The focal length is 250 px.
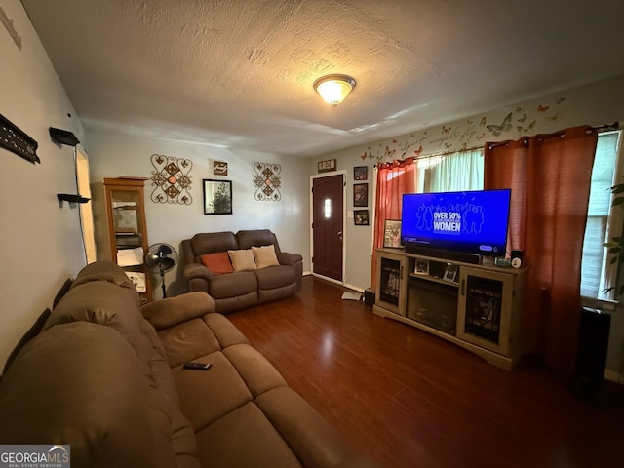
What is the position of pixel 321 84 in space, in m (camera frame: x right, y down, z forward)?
(0.07, -1.12, 1.86)

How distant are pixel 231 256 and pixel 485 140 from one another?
3.43 meters

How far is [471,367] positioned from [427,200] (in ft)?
5.46

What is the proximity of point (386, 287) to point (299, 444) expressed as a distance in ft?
8.04

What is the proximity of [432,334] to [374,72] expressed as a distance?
2567 millimetres

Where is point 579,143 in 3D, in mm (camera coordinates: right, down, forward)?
(2135, -719, 1982)

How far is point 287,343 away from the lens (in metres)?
2.55

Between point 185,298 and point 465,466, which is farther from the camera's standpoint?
point 185,298

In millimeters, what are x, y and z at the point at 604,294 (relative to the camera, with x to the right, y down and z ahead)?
(2374, 494, 2014)

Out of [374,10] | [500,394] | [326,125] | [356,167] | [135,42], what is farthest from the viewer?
[356,167]

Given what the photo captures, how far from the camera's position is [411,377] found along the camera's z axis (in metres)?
2.05

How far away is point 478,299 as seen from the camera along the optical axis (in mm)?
2363

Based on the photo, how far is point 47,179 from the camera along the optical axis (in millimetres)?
1354

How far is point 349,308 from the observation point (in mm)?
3445

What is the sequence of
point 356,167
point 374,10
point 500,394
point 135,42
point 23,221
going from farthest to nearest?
point 356,167 → point 500,394 → point 135,42 → point 374,10 → point 23,221

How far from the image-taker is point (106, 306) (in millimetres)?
1084

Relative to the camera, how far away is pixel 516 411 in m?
1.71

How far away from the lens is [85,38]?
141 centimetres

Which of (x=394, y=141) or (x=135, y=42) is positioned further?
(x=394, y=141)

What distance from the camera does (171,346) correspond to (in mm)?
1710

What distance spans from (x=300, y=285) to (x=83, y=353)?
346 centimetres

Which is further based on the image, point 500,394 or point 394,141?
point 394,141

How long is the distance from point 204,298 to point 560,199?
10.4 feet
